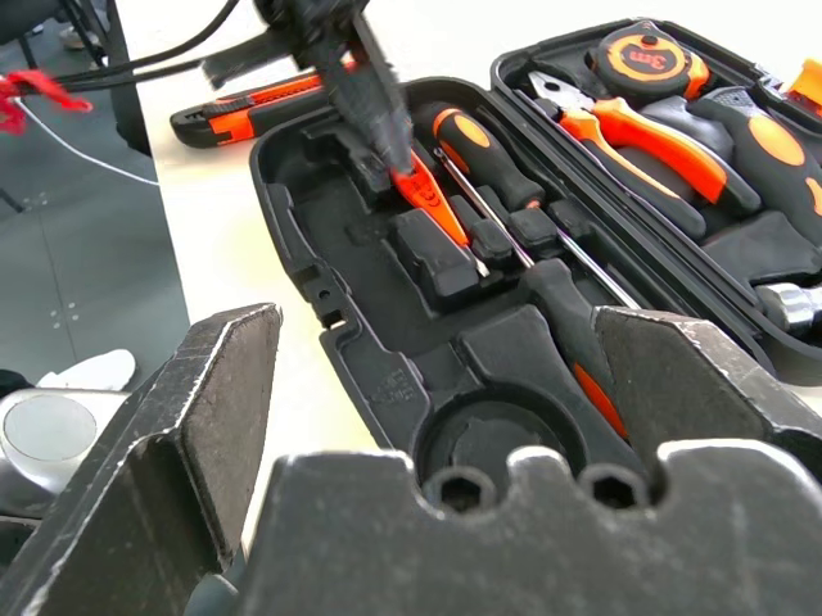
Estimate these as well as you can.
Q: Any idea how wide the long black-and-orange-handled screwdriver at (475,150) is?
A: about 2.3 cm
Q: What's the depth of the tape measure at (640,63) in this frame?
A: about 28.5 cm
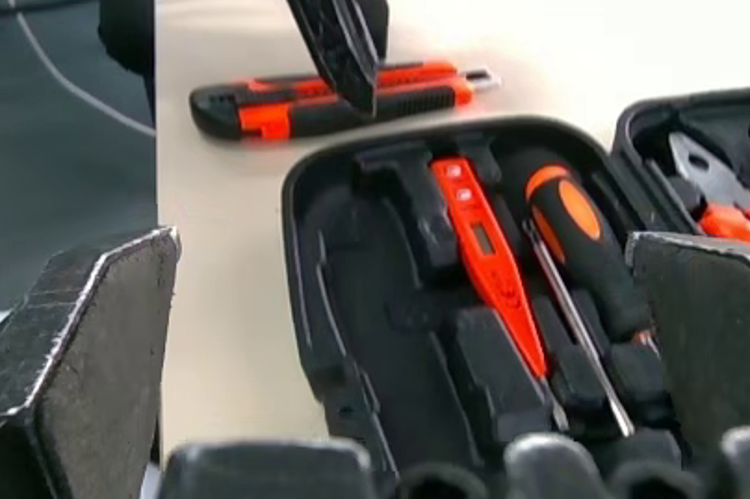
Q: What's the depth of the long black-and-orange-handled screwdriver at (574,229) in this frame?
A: about 27.6 cm
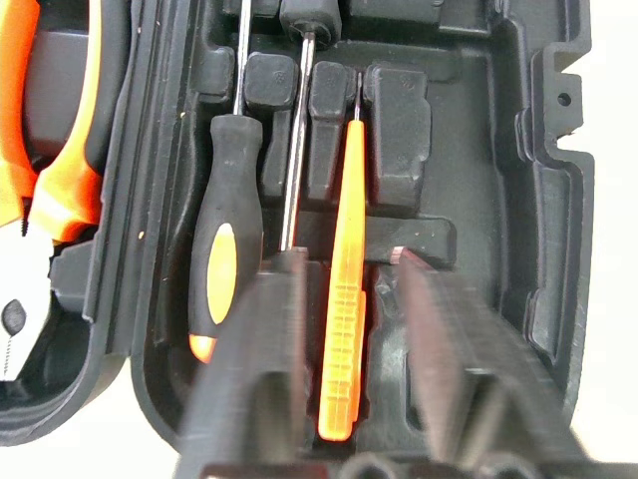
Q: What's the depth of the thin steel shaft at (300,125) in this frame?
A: about 13.9 cm
